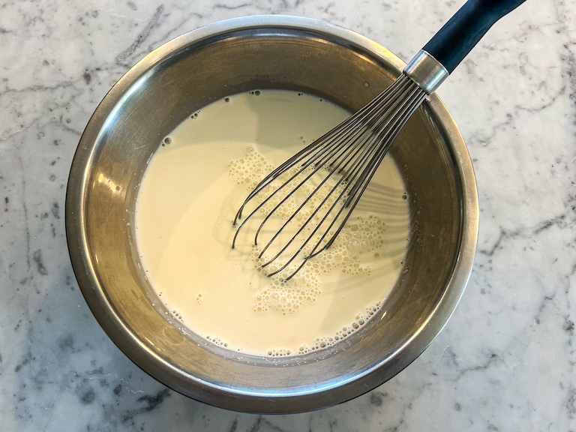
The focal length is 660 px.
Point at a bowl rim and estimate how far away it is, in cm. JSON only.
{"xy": [167, 369], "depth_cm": 42.8}
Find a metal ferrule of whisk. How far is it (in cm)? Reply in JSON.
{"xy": [426, 71], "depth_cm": 40.3}
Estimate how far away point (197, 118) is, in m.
0.534
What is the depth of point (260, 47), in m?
0.494
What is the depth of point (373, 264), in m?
0.510
